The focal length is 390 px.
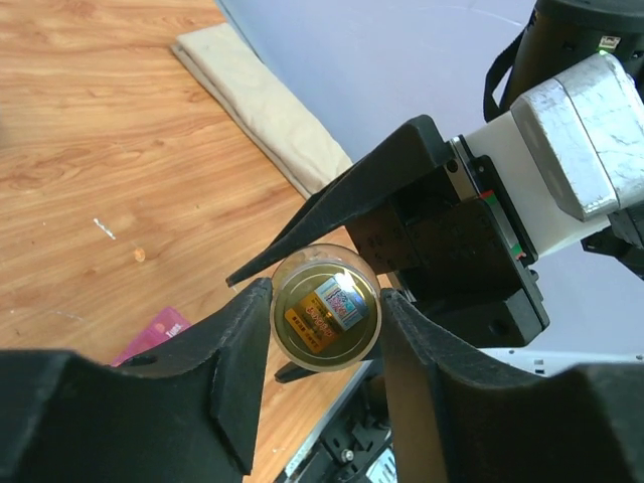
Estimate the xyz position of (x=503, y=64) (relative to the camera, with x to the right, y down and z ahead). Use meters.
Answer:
(0.097, -0.100, 0.216)

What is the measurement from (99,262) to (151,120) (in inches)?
7.74

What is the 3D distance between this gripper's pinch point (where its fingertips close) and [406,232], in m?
0.063

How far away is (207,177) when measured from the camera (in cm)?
48.6

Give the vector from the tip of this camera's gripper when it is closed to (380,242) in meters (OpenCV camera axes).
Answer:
(0.029, -0.020, 0.063)

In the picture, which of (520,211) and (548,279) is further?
(548,279)

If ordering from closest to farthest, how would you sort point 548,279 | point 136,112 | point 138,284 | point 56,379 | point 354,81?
point 56,379 < point 138,284 < point 136,112 < point 548,279 < point 354,81

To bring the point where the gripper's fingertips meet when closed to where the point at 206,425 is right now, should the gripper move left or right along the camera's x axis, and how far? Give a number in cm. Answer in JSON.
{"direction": "left", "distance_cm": 2.1}

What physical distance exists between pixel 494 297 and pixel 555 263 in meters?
0.559

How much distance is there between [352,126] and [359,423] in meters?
0.499

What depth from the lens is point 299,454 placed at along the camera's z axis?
0.409m

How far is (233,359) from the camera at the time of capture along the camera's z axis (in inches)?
3.50

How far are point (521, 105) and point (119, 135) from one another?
435 millimetres

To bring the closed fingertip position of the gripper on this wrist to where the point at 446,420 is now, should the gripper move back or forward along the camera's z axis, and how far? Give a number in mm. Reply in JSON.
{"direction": "back", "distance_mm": 84}

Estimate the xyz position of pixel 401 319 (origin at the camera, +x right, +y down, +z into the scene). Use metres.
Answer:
(0.020, 0.021, 0.109)

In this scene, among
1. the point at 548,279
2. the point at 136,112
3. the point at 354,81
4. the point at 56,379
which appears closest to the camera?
the point at 56,379

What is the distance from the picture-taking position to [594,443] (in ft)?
0.116

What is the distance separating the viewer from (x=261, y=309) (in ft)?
0.402

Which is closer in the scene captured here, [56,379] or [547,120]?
[56,379]

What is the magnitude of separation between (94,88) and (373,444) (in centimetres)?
52.2

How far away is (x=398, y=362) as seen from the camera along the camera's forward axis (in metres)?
0.108

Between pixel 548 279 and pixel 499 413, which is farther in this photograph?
pixel 548 279

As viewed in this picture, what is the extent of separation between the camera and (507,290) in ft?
0.521

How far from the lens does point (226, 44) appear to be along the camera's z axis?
58.2 centimetres

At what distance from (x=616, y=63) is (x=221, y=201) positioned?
436 millimetres

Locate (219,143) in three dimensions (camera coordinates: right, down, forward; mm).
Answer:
(-145, -136, 524)

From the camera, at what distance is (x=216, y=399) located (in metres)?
0.076
